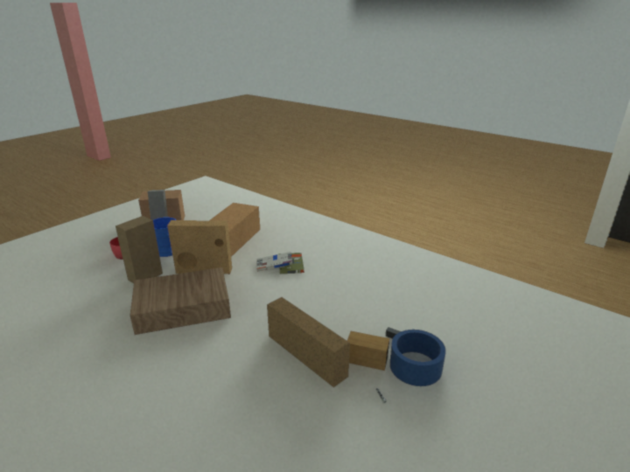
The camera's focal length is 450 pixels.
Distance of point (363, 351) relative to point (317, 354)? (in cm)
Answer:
8.6 cm
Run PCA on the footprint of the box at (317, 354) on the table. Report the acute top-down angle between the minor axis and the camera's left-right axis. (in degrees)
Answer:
43°
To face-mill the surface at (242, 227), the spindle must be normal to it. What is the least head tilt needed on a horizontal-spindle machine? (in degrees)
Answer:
1°
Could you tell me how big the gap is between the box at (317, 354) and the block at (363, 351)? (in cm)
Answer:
2.2 cm
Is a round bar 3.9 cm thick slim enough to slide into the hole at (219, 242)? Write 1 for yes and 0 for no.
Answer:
0
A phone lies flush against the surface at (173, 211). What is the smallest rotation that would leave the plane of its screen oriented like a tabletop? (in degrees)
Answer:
90°
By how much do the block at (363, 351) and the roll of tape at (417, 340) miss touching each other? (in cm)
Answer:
0.5 cm
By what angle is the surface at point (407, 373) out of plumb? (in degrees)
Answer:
0°
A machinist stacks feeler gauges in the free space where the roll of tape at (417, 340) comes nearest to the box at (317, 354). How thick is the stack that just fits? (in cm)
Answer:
7.9 cm
